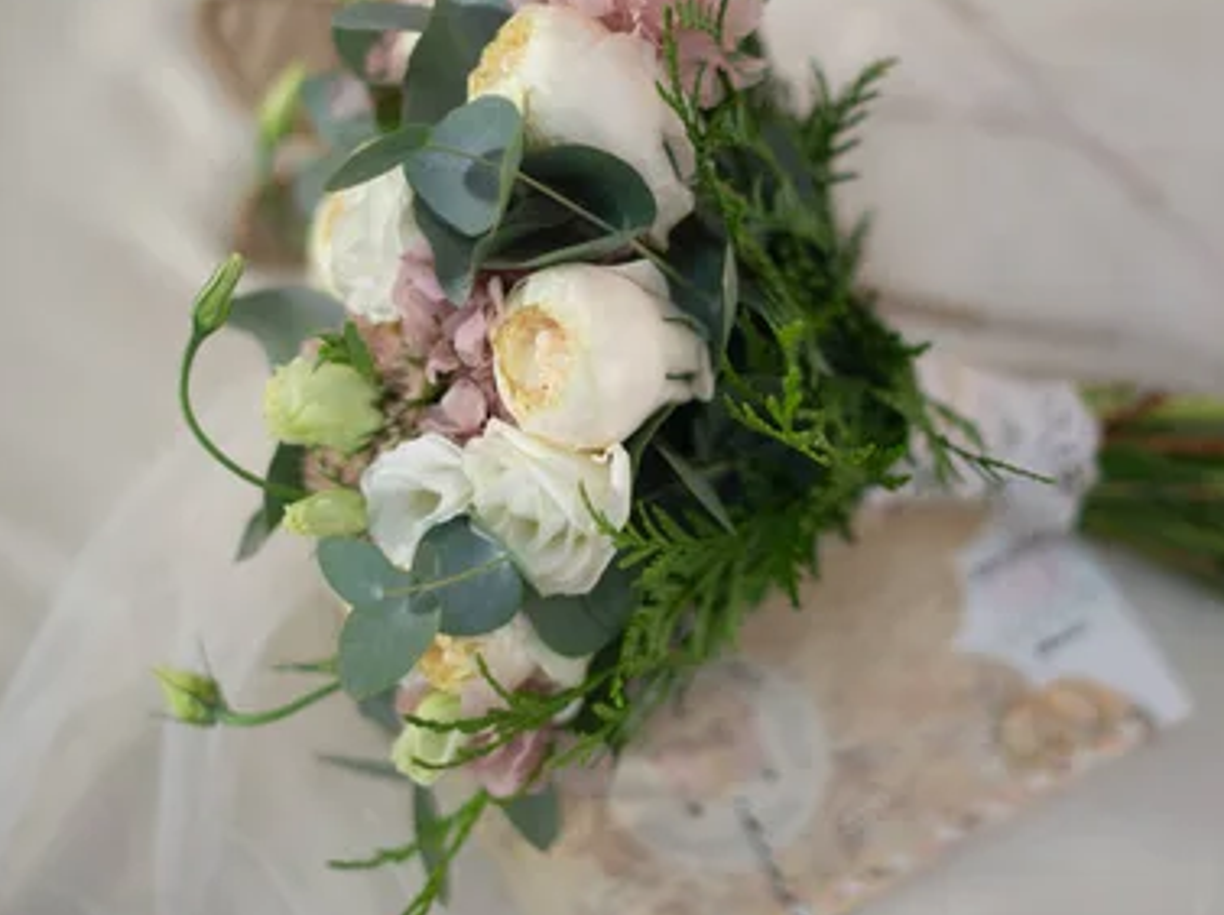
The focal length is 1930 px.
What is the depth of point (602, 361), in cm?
56.1
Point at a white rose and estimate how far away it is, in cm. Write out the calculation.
Pixel: (592, 98)
Edges: (504, 24), (689, 183)
Size in the image = √((689 - 504)² + (183 - 24)²) = 244 px
True size ≈ 7.3 cm
Depth = focal length · true size / size in the image = 1930 · 7.3 / 244 = 57.7 cm
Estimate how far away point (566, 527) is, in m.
0.57
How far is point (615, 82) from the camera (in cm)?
58.0
